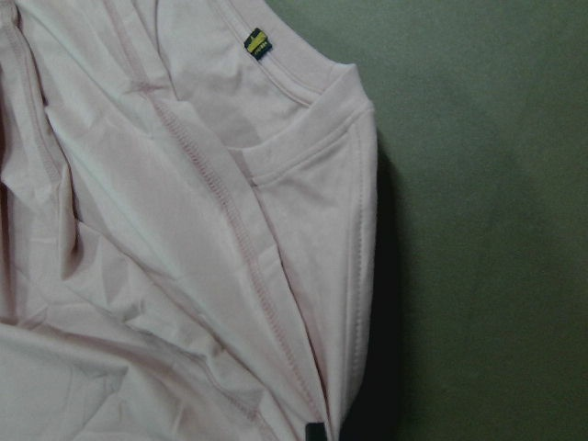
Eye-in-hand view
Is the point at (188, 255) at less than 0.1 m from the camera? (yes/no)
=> No.
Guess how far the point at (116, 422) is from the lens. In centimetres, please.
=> About 23.9 cm.
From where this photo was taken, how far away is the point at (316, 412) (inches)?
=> About 7.3 in.
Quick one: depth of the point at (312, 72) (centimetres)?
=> About 21.7 cm.
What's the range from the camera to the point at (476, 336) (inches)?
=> About 7.4 in.
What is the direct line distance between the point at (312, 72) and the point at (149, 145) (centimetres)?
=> About 10.4 cm.
